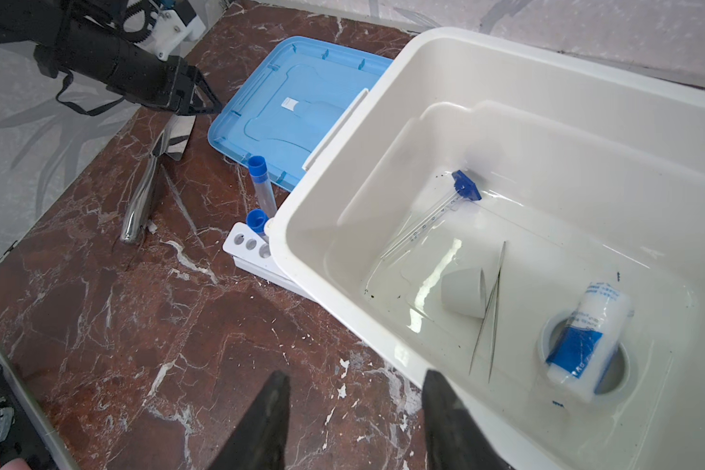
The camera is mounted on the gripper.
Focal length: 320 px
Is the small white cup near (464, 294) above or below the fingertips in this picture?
The small white cup near (464, 294) appears above the fingertips in the picture.
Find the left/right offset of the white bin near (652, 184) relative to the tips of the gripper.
From here, 241 mm right.
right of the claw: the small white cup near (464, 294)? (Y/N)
Y
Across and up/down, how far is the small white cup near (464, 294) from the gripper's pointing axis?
It's 111 mm right and 128 mm down.
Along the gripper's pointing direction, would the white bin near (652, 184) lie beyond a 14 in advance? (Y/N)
N
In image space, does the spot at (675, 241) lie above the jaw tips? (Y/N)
Y.
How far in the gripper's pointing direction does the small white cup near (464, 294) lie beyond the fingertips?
176 mm or so.
